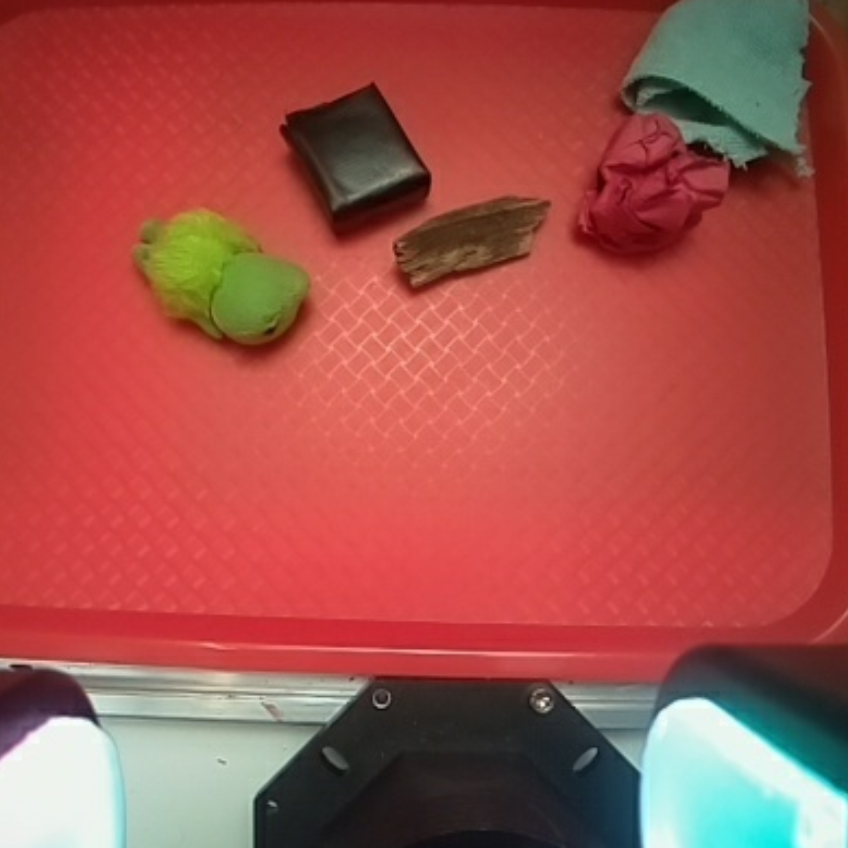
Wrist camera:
how far the red tray @ (x=343, y=641) from the plush toy @ (x=221, y=277)
In centimeters, please. Return JSON.
Answer:
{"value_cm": 14.5}
how far apart the red fabric wad @ (x=652, y=184) and the dark block @ (x=356, y=149)
In centimeters, please. Return JSON.
Answer:
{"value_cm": 11.5}
If you measured straight from the blue cloth @ (x=731, y=62) to the bark chip @ (x=471, y=238) with a ruler, what would you get in centimeters? Return JSON.
Answer:
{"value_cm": 13.8}
